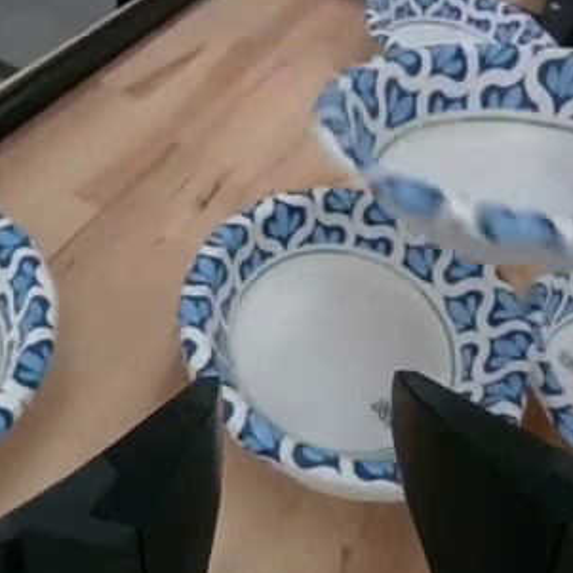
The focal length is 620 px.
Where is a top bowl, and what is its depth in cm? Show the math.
Location: (425, 12)
Opposite edges: (366, 15), (524, 11)
Apparent size = √((524 − 366)² + (15 − 11)²) = 158 px
Physical size ≈ 15.7 cm
Depth = focal length × physical size / apparent size = 620 × 15.7 / 158 = 61.6 cm
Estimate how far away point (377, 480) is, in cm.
26.6
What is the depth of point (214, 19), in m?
0.574
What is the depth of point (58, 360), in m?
0.334
